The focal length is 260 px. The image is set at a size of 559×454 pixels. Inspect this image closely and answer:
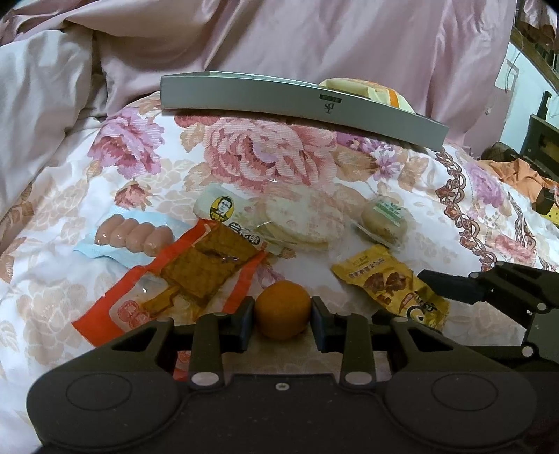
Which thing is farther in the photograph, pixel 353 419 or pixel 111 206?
pixel 111 206

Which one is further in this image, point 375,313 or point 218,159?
point 218,159

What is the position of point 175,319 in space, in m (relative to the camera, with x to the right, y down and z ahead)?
(-0.060, 0.044, 0.133)

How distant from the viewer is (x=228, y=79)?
220 millimetres

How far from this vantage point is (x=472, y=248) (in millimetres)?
263

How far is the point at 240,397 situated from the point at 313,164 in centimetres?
26.2

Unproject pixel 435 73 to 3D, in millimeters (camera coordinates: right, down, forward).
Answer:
(431, -474, 529)

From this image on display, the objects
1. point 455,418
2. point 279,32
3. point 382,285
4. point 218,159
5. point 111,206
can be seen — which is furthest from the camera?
point 279,32

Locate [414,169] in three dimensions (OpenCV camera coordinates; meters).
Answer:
(0.168, -0.091, 0.292)

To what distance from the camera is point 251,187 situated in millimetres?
261

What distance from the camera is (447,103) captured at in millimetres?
535

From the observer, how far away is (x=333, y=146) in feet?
0.90

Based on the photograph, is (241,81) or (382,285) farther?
(241,81)

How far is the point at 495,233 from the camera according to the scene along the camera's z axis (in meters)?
0.27

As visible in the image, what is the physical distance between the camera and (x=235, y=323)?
0.10 meters

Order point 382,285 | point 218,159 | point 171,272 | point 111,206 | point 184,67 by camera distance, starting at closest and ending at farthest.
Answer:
point 171,272 < point 382,285 < point 111,206 < point 218,159 < point 184,67

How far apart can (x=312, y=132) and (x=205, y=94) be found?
122 millimetres

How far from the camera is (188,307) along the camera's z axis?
5.61 inches

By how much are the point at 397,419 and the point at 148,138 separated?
0.31 metres

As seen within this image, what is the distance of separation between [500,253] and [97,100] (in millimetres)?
628

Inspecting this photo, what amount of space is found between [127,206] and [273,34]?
484 millimetres

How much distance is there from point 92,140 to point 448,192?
18.93 inches

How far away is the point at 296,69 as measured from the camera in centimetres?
47.6
